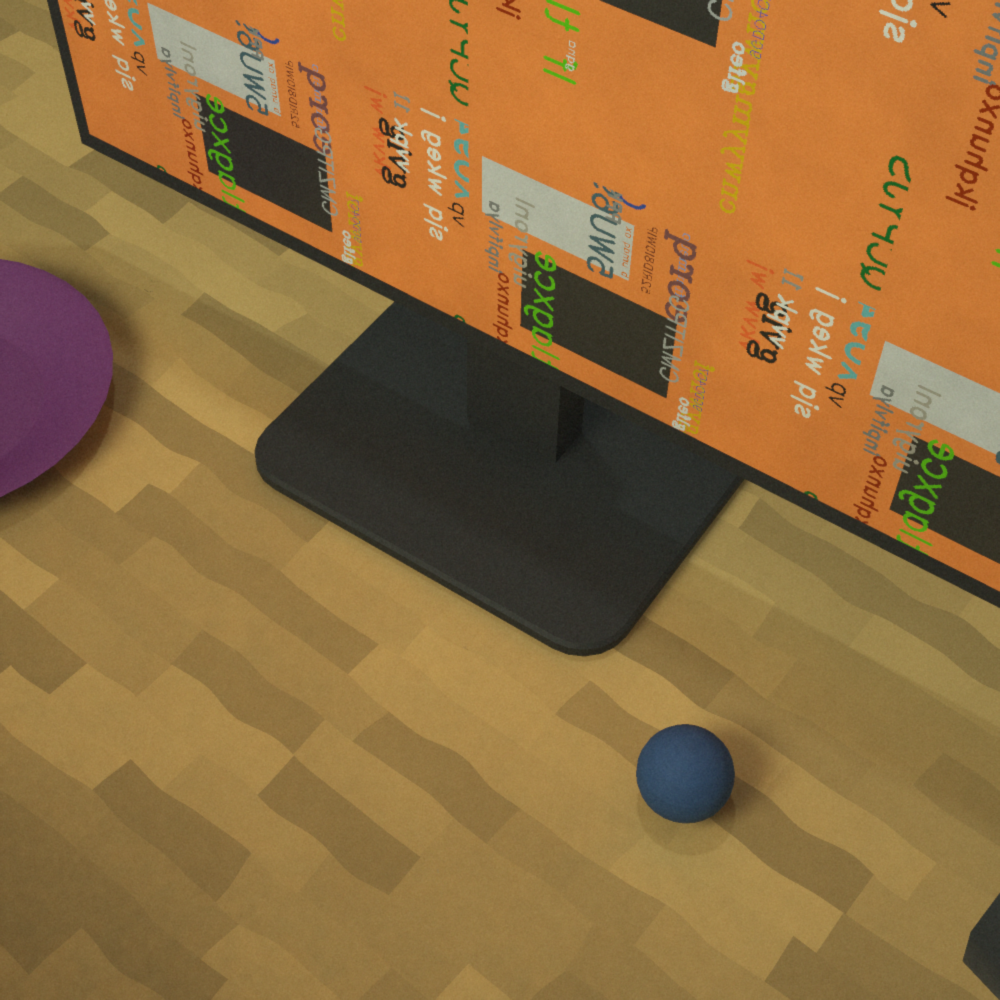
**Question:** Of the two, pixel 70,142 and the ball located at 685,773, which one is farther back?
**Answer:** Pixel 70,142 is farther.

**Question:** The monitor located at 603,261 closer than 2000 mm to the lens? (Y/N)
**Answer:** Y

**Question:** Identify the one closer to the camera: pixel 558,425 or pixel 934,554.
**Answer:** Pixel 934,554 is closest.

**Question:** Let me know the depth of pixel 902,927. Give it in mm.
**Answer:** I'd estimate 688 mm.

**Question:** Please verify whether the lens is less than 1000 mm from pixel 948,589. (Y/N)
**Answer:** Y

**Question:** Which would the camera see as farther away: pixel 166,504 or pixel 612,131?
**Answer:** Pixel 166,504, I'd say.

